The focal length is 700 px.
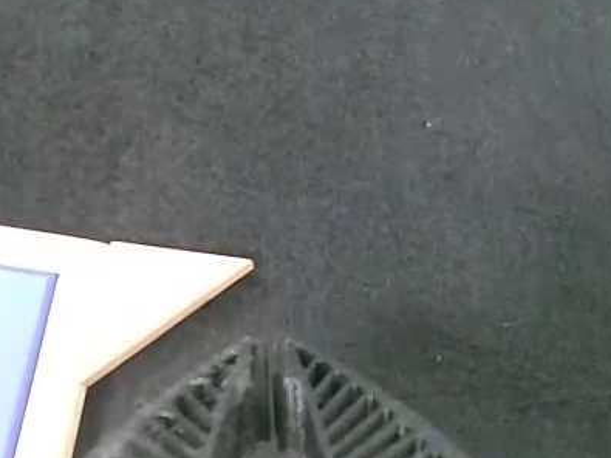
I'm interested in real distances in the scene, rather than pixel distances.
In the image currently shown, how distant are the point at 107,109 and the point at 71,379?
74mm

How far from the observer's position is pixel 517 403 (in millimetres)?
177

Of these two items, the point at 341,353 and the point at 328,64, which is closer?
the point at 341,353

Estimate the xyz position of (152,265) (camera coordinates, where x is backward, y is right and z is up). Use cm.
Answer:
(-17.4, -3.8, -0.9)

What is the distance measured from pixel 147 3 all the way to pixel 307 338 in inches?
4.16

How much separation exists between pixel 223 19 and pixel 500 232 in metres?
0.099

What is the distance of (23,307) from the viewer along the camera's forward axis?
167 millimetres

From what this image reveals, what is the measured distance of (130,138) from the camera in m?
0.191

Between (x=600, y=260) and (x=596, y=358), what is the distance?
27 millimetres

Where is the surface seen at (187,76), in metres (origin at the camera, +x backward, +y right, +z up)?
(-0.199, -0.033, 0.042)

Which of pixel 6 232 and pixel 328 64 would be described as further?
pixel 328 64

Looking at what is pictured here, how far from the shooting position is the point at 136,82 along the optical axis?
19.7 centimetres

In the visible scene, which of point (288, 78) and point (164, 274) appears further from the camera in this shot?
point (288, 78)

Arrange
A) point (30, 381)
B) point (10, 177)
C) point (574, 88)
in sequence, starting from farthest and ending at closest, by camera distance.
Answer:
point (574, 88), point (10, 177), point (30, 381)

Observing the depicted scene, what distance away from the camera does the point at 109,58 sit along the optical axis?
19.8 cm

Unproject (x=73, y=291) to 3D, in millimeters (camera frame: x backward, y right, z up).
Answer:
(-170, -56, -15)

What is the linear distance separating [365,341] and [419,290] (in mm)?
20

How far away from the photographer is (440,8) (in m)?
0.215

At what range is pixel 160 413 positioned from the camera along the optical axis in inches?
4.25

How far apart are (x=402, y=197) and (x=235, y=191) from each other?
4.6 cm

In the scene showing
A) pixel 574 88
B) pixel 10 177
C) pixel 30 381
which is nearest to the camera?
pixel 30 381

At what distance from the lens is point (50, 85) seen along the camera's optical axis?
19.4cm

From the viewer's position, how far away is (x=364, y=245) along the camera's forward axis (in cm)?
18.7
